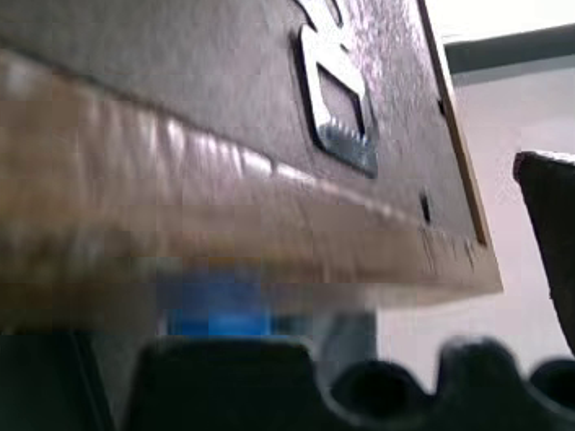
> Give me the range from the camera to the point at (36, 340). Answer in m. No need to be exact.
Approx. 0.08 m
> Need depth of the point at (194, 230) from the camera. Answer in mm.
Approx. 72 mm
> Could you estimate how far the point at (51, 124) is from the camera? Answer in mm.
Approx. 57 mm
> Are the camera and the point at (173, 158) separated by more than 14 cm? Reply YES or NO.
NO
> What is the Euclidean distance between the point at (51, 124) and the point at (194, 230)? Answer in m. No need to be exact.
Approx. 0.02 m
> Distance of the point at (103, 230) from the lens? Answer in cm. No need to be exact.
Approx. 6 cm
